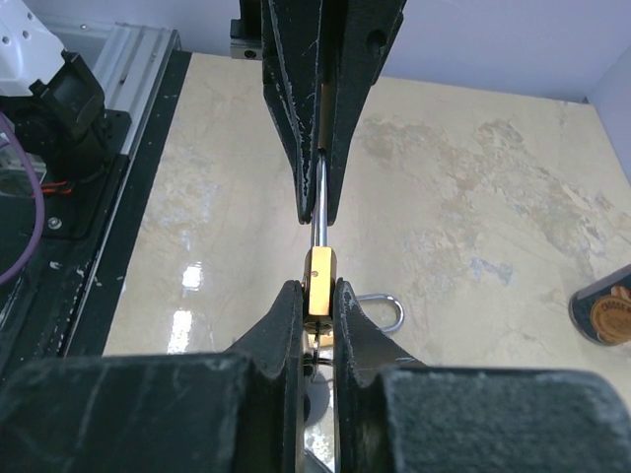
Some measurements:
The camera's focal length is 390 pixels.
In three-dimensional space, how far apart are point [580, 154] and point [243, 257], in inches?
22.0 inches

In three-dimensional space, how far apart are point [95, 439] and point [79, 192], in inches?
20.1 inches

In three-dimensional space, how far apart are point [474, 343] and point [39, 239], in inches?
19.9 inches

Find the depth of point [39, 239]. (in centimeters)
42.9 centimeters

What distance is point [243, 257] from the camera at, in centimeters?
45.7 centimeters

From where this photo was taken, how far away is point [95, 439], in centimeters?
3.0 centimeters

